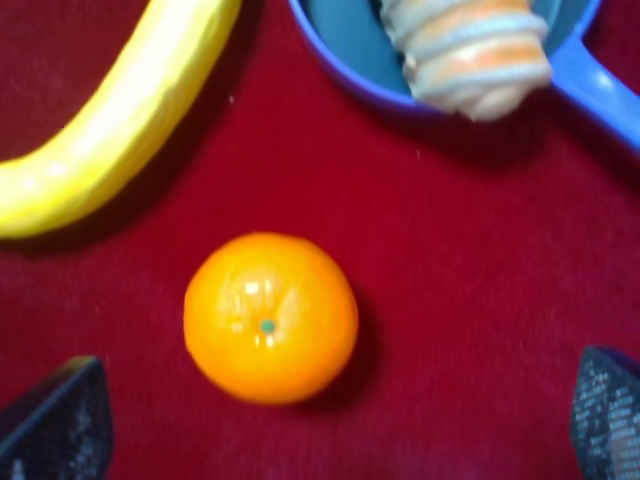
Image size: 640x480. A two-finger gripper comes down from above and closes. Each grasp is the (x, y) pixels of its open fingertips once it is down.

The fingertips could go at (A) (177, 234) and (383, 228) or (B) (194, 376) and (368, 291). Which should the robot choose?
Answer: B

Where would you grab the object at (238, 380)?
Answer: [[169, 304], [374, 323]]

